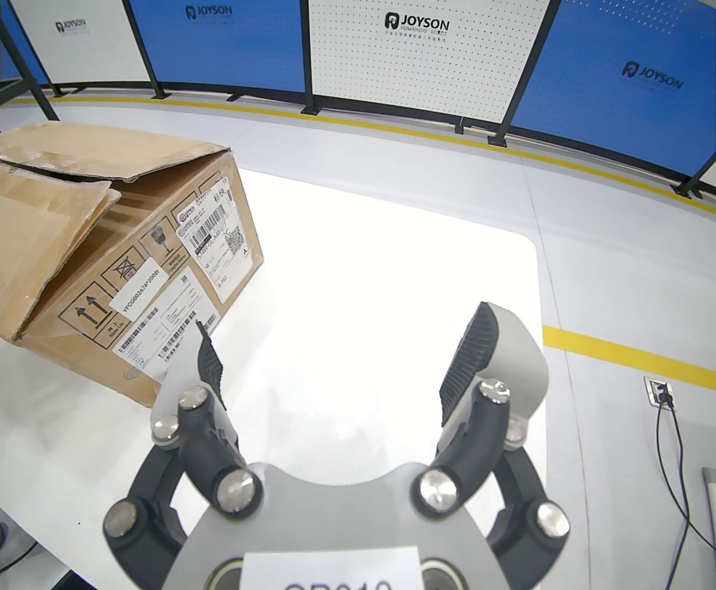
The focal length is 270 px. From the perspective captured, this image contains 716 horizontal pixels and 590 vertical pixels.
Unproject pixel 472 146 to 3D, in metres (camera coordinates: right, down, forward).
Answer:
(0.915, -1.059, 1.944)

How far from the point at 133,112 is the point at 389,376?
308.4cm

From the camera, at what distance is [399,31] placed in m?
1.705

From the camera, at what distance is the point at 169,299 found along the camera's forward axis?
253 mm

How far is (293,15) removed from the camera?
1797mm

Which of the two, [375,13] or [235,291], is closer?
[235,291]

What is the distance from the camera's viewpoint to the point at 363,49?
1848 millimetres

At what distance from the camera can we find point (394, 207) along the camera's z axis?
480mm

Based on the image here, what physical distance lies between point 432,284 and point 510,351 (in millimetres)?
311

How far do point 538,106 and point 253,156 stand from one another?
6.616 feet

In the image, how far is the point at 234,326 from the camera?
334 millimetres

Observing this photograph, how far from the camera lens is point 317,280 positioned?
1.241 ft

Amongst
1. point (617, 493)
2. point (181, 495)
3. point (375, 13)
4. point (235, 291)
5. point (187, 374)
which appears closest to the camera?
point (187, 374)

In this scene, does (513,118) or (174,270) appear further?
(513,118)

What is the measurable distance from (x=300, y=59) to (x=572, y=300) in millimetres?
2431

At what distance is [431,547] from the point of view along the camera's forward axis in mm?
48

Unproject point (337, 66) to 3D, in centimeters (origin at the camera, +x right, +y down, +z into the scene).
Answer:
(-8.1, -170.0, 198.3)
